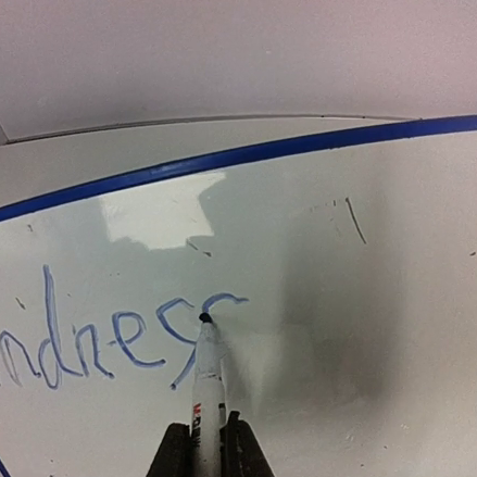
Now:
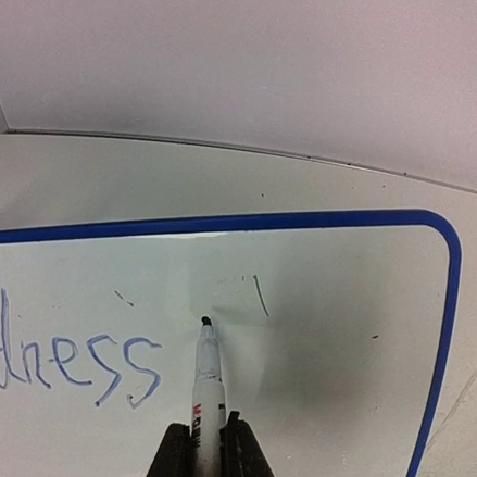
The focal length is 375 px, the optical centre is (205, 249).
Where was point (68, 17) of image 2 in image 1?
[56, 14]
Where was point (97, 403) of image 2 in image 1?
[173, 386]
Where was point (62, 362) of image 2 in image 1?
[126, 342]
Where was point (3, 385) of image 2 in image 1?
[54, 384]
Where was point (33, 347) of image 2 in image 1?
[88, 330]
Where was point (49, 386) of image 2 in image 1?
[111, 375]
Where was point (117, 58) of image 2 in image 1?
[113, 47]
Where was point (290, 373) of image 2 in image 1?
[393, 308]
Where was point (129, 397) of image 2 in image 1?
hidden
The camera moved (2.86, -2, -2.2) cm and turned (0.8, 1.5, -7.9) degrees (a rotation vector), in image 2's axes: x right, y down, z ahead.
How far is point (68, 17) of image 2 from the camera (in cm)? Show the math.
In image 1: (56, 14)
Lens distortion: too large to triangulate
Depth by eye ≈ 53.1 cm
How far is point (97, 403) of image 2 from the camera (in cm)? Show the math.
In image 1: (173, 386)
Lens distortion: too large to triangulate
Depth by eye ≈ 17.1 cm
